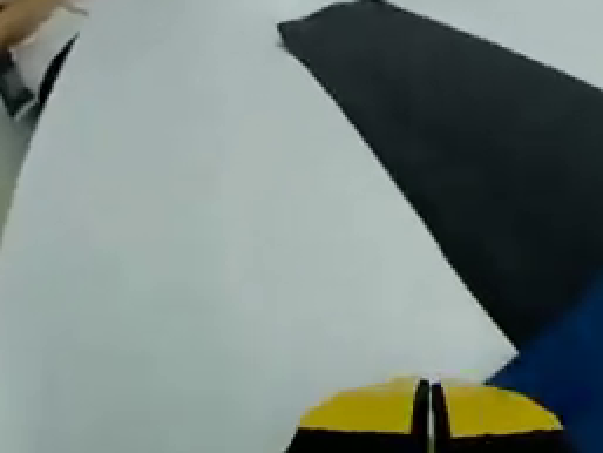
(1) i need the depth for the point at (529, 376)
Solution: approx. 12.4cm
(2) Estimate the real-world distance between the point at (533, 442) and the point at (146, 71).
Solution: approx. 36.7cm
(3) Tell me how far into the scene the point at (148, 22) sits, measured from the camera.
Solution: approx. 45.8cm
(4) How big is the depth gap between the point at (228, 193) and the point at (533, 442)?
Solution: approx. 15.7cm
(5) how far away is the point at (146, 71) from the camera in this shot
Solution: approx. 36.5cm
